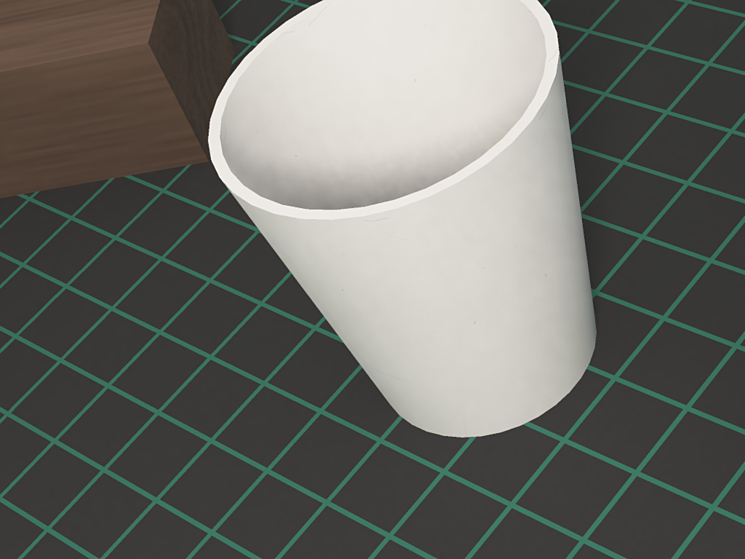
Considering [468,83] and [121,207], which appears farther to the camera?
[121,207]

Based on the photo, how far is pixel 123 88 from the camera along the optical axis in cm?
57.7

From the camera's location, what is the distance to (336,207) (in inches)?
19.24

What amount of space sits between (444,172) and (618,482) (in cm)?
10.0

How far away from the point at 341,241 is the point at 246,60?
2.76 inches

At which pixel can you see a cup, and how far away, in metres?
[447,255], 0.420 metres

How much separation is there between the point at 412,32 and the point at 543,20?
4.9cm

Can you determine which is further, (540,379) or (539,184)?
(540,379)

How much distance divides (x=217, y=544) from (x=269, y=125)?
0.368 feet

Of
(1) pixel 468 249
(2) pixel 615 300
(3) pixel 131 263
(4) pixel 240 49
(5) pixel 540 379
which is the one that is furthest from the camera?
(4) pixel 240 49

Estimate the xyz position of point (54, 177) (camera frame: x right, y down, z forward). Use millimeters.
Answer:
(-107, -34, 610)

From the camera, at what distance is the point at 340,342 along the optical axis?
52.0cm

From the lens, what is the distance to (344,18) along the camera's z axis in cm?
46.9

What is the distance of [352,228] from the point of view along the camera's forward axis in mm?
410

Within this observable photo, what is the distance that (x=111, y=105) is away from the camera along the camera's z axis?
1.913 feet

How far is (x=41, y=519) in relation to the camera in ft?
1.671

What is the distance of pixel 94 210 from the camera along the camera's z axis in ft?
1.963

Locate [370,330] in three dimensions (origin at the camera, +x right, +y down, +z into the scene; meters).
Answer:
(0.000, 0.013, 0.447)
